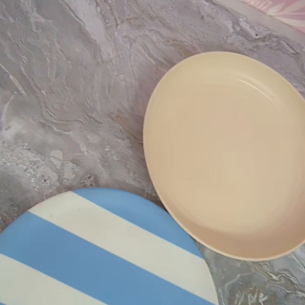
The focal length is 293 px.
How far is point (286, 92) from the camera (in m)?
0.321
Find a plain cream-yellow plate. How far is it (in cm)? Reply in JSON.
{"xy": [236, 156], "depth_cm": 30.8}
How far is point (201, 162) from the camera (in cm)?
29.7
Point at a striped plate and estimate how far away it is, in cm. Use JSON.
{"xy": [93, 286], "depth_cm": 24.0}
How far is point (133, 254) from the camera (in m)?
0.254
